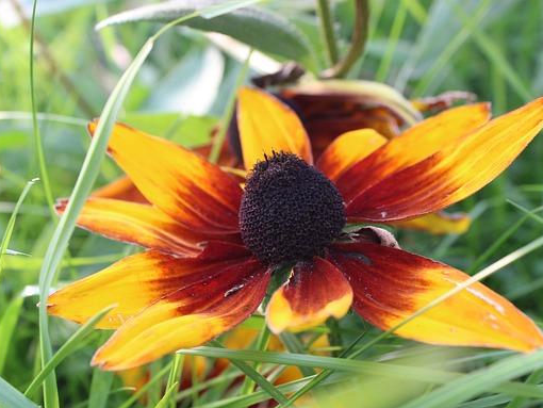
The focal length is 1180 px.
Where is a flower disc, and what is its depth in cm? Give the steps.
Location: (289, 210)
Edges: (276, 153), (299, 259)
Size in the image = sqrt((299 - 276)**2 + (259 - 153)**2) = 108 px
Real size ~ 1.9 cm
Distance = focal length * real size / size in the image = 1180 * 1.9 / 108 = 20.8 cm
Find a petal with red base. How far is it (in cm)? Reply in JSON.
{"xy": [420, 289], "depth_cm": 19.4}
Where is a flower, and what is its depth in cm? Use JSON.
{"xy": [295, 233], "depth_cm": 21.0}
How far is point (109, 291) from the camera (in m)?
0.206
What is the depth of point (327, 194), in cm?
21.4
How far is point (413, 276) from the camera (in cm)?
19.8
